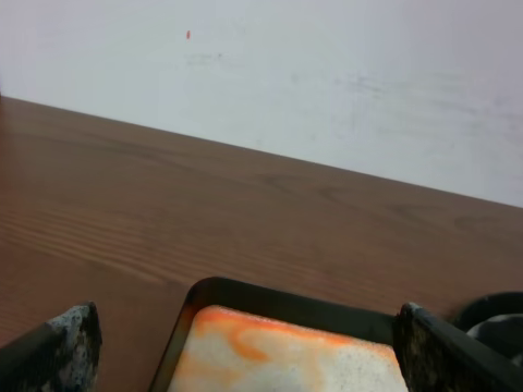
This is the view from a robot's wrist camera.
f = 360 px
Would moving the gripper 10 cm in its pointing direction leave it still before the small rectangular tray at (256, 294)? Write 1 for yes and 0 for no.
1
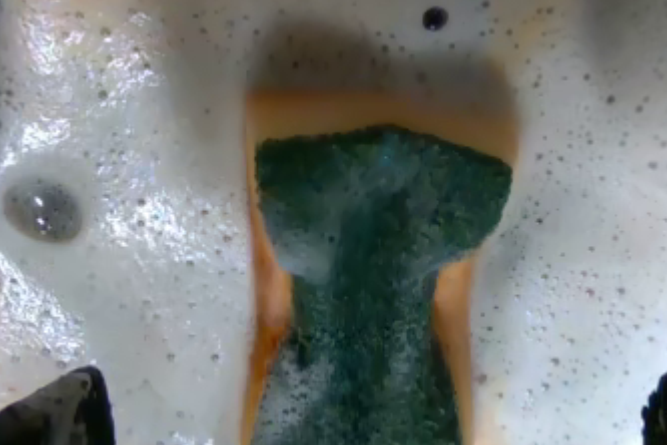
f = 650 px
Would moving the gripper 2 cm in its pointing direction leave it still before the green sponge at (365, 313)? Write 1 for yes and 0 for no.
1
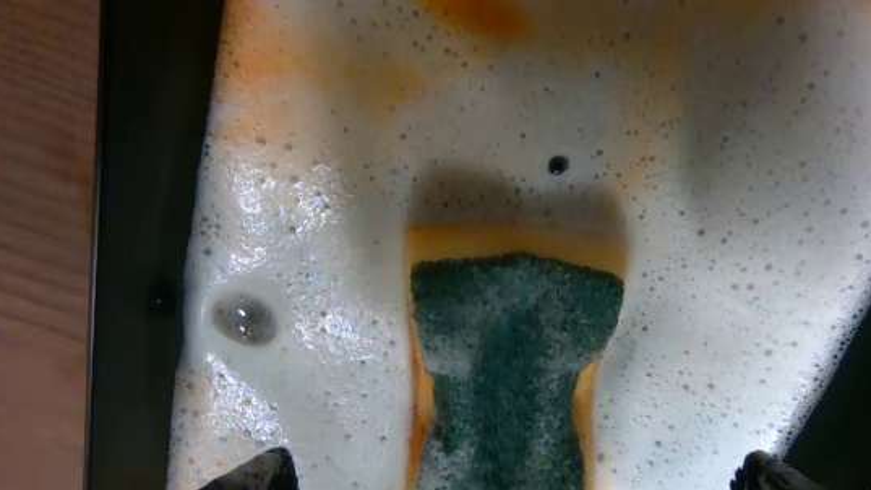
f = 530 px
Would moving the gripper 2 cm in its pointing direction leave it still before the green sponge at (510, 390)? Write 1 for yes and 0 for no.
1
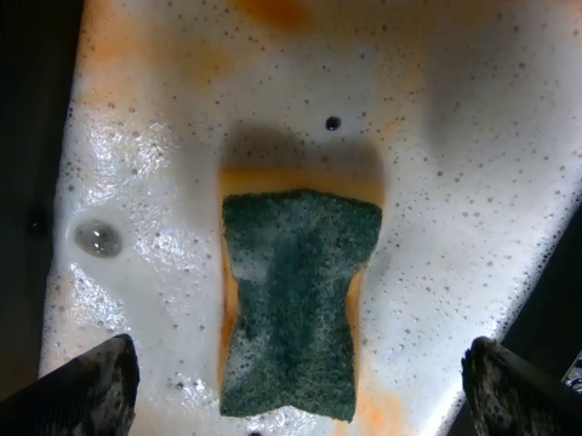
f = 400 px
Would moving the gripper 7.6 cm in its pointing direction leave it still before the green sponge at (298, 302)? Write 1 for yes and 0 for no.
0
